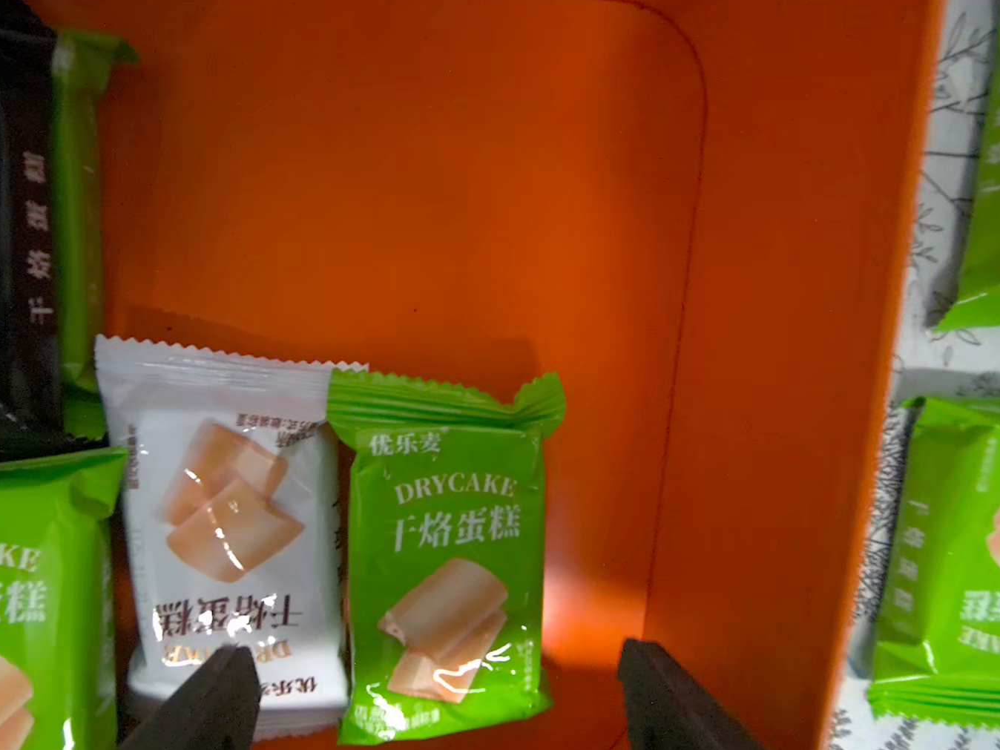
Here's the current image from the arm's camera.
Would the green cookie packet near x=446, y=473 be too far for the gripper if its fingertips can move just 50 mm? no
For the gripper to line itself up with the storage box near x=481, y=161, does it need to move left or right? right
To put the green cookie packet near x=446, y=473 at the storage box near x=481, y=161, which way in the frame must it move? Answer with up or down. up
